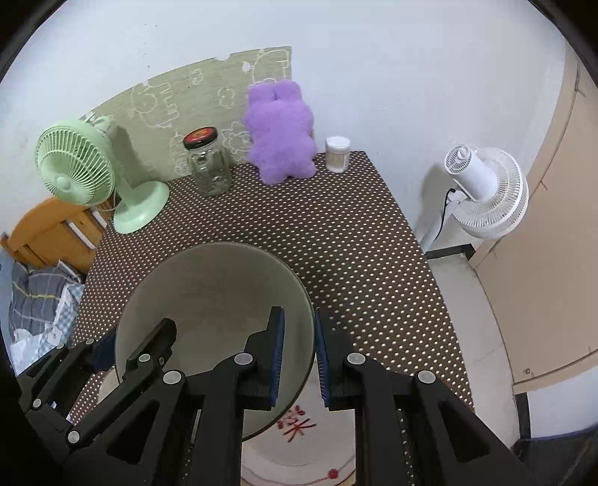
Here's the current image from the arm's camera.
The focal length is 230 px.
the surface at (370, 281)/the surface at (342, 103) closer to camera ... The surface at (370, 281).
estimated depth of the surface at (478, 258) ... 102 centimeters.
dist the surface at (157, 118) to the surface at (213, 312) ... 50 centimeters.
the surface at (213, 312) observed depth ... 15 centimeters.
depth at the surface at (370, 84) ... 40 centimeters.
